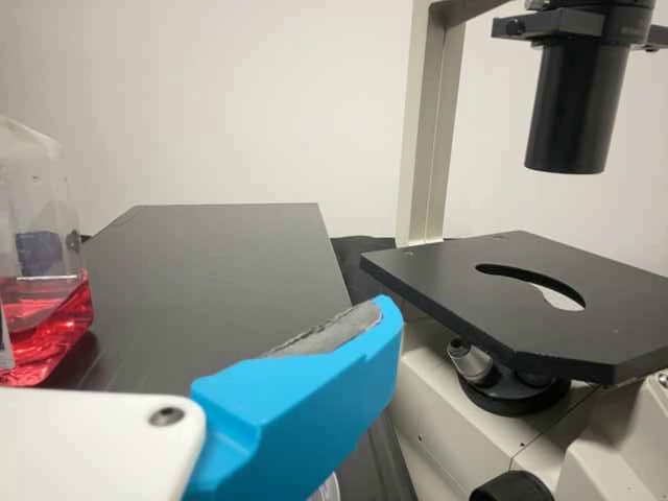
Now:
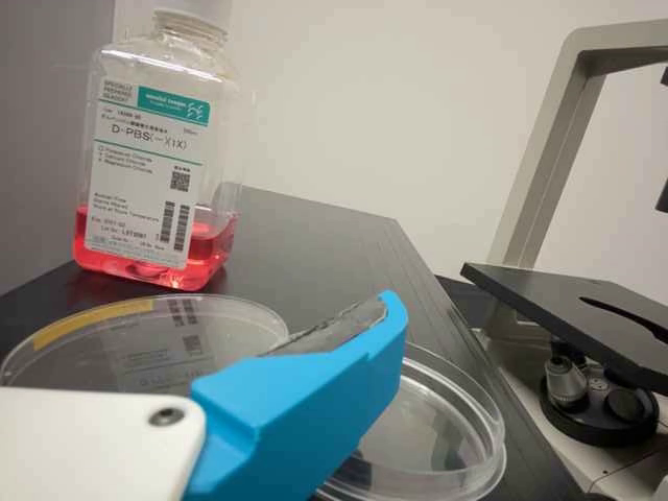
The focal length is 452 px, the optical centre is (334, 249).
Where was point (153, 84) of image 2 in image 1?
out of view
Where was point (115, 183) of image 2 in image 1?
out of view
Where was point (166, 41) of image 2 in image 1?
out of view
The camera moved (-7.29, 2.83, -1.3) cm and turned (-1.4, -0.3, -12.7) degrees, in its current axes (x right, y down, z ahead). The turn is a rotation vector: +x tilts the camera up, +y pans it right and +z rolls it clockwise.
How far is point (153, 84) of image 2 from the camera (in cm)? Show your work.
In image 1: out of view, so can't triangulate
Depth ~ 19.8 cm
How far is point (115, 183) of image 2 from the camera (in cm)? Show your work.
In image 1: out of view, so can't triangulate
Depth ~ 20.7 cm
